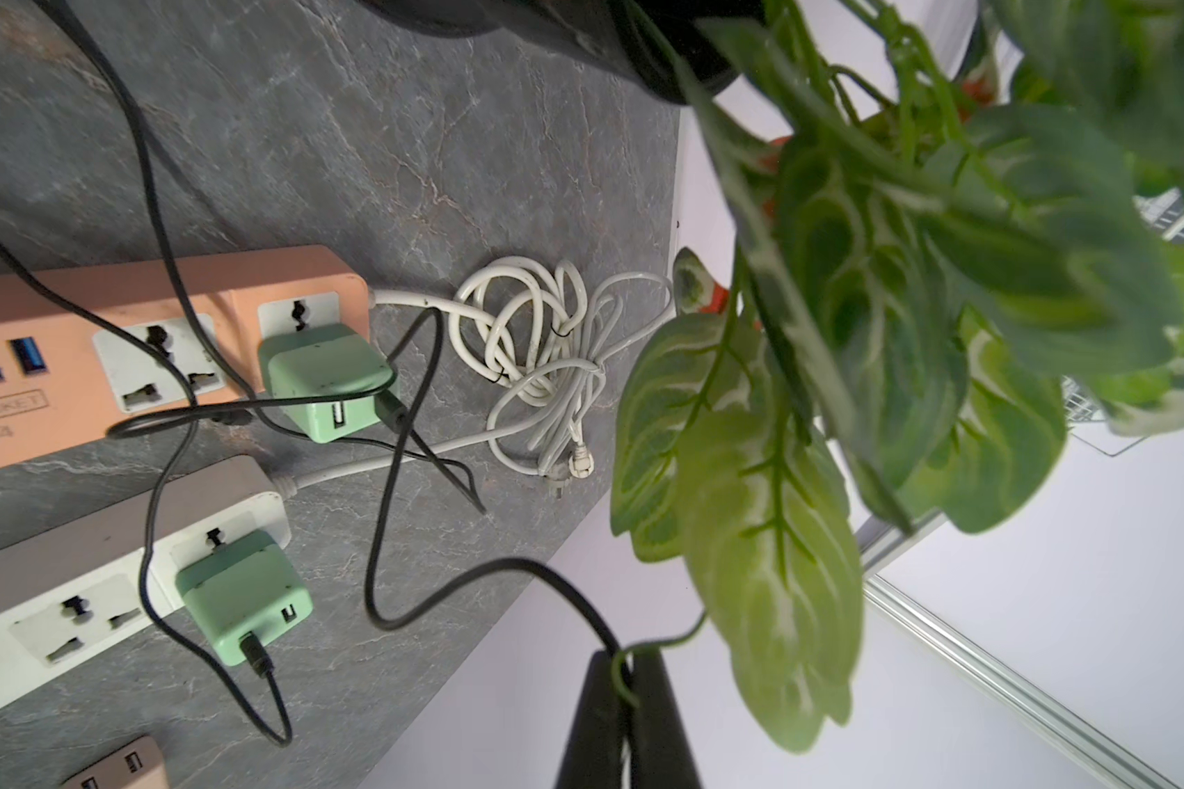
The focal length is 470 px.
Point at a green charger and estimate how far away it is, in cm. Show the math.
Position in the image: (241, 591)
Edge pixels: (215, 550), (274, 639)
Apparent size = sqrt((274 - 215)^2 + (639 - 550)^2) = 107 px
Actual size: about 5.1 cm
Depth = focal length * actual size / apparent size = 470 * 5.1 / 107 = 22.4 cm
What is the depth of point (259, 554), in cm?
23.8
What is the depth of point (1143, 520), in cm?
43.7
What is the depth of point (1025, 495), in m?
0.098
